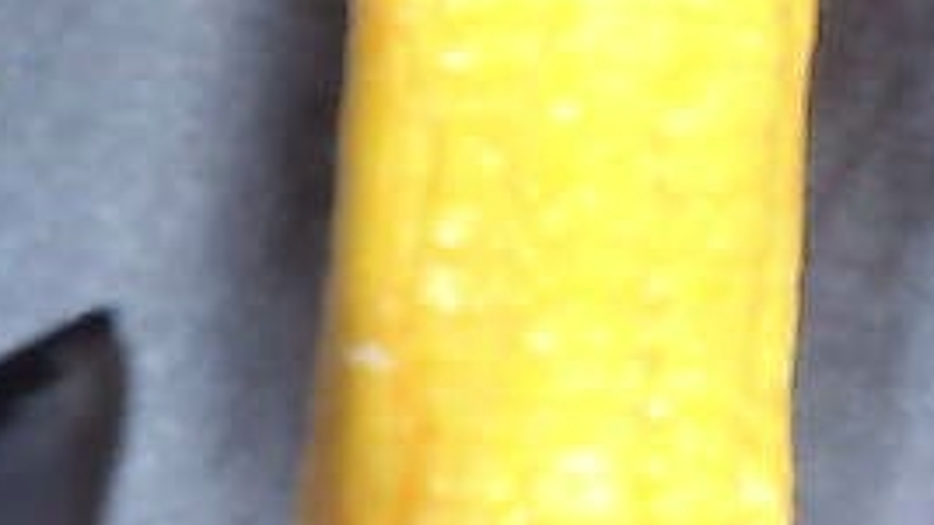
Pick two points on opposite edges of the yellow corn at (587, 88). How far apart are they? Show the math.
Actual size ≈ 3.6 cm
Edges: (351, 75), (801, 100)
Size in the image = √((801 - 351)² + (100 - 75)²) = 451 px
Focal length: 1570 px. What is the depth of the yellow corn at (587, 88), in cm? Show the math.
Distance = focal length · actual size / size in the image = 1570 · 3.6 / 451 = 12.5 cm
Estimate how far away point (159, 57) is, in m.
0.151
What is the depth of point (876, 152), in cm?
15.0
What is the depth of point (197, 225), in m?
0.151
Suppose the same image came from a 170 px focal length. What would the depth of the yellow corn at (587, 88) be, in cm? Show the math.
Distance = focal length · actual size / size in the image = 170 · 3.6 / 451 = 1.4 cm
